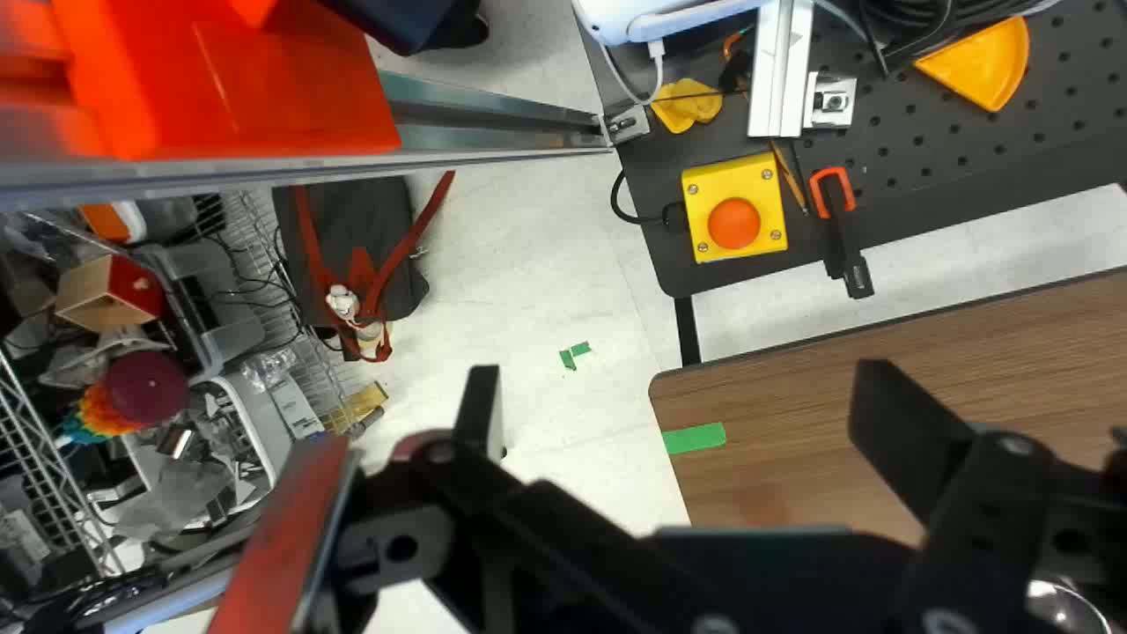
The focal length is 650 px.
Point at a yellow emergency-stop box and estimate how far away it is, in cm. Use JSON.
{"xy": [733, 216], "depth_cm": 50.4}
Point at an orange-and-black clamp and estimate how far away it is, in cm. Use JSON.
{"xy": [842, 239], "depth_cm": 53.0}
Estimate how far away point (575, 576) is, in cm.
7.9
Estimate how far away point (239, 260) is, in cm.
148.1
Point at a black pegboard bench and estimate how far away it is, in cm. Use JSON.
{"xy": [968, 168], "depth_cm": 51.4}
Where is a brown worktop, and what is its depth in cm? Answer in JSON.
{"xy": [792, 396], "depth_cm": 61.0}
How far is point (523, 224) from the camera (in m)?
1.398
